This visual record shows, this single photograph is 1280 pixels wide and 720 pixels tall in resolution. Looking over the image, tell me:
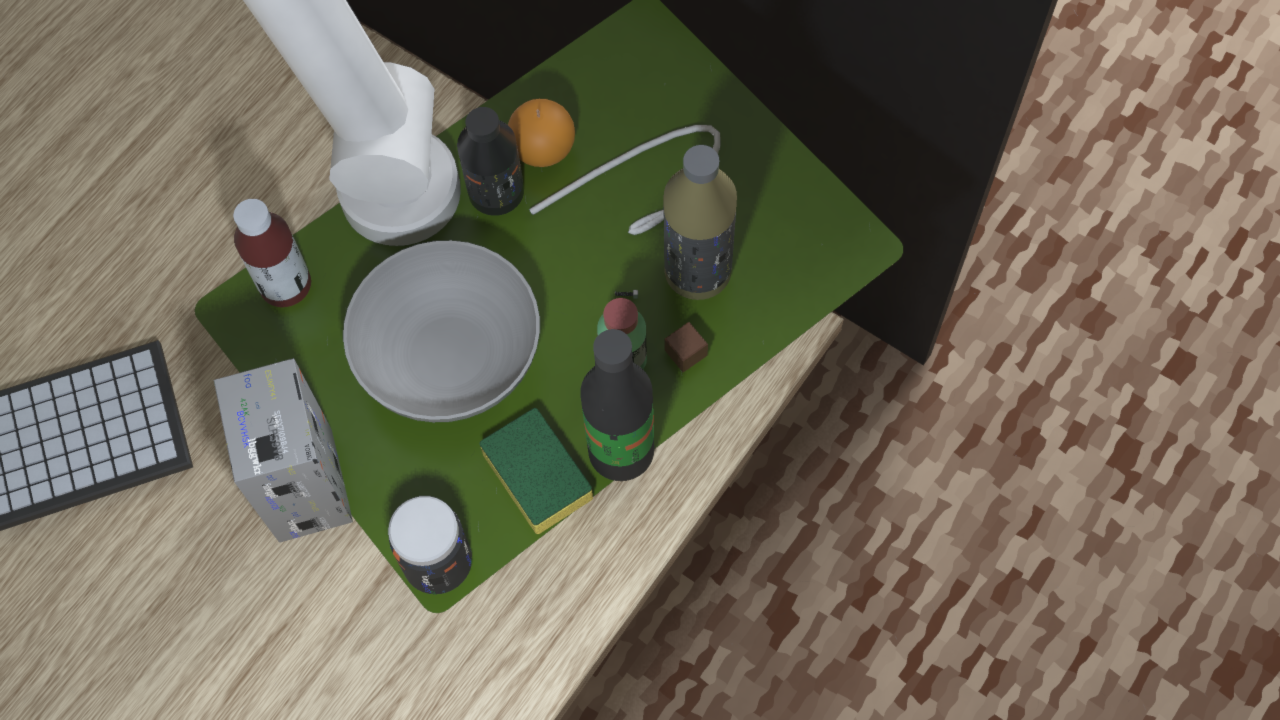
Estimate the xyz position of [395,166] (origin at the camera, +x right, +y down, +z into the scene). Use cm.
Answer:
(-21.6, -17.1, 145.7)

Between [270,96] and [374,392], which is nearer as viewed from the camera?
[374,392]

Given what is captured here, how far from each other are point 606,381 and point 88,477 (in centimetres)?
50.3

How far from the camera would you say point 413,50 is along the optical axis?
2481 millimetres

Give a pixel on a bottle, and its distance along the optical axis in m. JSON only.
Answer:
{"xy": [617, 410], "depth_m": 1.339}

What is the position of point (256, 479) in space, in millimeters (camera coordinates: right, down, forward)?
(-307, 96, 1320)

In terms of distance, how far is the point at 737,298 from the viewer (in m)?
1.550

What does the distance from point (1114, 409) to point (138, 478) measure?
1.337 meters

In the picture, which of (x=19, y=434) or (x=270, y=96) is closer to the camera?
(x=19, y=434)

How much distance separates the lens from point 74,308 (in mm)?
1560

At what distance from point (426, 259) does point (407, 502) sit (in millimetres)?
263

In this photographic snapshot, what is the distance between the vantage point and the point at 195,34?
1.681 meters

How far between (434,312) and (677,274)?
232 mm

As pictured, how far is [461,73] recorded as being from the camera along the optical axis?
8.005 ft

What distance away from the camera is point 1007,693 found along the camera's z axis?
2.090m

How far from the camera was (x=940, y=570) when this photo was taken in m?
2.156

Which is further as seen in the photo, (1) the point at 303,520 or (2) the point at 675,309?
(2) the point at 675,309

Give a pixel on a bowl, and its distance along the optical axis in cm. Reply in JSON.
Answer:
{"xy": [441, 331], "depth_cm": 153.8}

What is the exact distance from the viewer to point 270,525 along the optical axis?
141.8 centimetres
